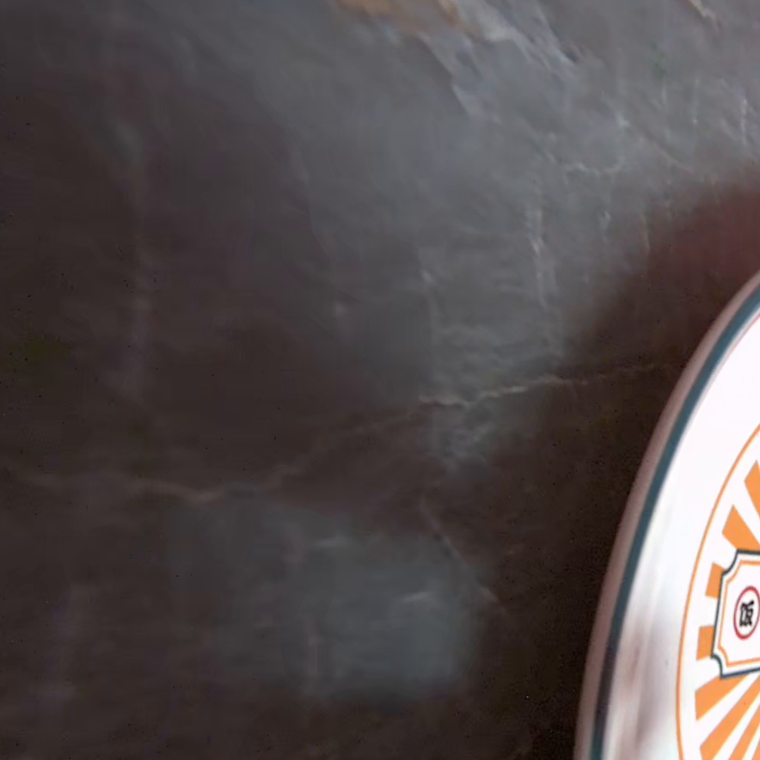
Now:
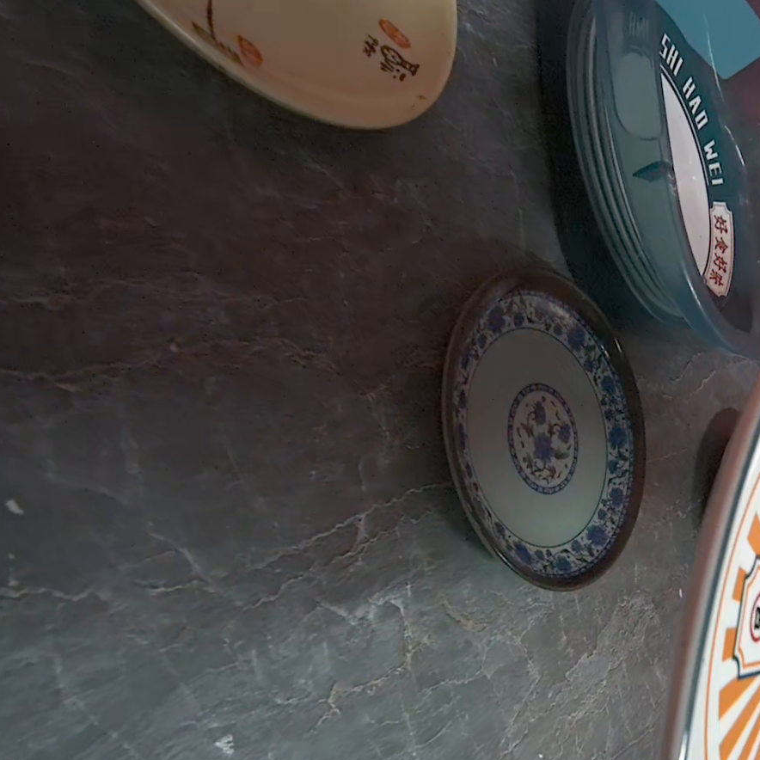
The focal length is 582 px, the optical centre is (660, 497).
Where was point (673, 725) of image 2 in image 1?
moved
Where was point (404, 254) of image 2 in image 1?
out of view
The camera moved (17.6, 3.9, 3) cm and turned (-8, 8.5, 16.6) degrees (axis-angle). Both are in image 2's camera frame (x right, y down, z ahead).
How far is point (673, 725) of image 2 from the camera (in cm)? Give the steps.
In image 1: it moved, so can't triangulate
Depth ~ 8.2 cm
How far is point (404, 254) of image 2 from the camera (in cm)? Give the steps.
In image 1: out of view, so can't triangulate
Depth ~ 24.2 cm
